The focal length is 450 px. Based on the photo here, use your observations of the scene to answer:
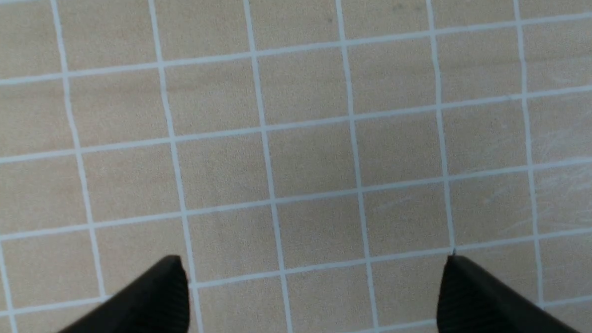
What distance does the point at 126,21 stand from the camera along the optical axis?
233mm

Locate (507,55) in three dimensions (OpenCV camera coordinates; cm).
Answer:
(11.4, -6.0, 24.3)

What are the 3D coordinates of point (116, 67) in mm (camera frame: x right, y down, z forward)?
(-91, -50, 234)

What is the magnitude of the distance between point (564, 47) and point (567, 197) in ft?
0.270

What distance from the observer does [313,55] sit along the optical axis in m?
0.238

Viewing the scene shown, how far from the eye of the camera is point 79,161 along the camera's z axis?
0.235 metres

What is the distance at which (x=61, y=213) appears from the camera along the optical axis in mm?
236

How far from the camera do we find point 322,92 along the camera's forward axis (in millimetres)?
239

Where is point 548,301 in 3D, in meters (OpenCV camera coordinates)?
(0.143, 0.077, 0.252)

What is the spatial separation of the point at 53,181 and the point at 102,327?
0.588 ft

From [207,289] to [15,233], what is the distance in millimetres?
102

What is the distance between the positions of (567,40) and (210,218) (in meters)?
0.216

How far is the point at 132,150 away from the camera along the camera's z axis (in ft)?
0.775

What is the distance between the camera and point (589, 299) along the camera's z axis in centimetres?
25.3

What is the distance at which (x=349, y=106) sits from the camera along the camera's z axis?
240 millimetres

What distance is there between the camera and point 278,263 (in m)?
0.243

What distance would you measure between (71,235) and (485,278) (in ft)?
0.691

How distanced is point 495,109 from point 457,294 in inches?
6.60
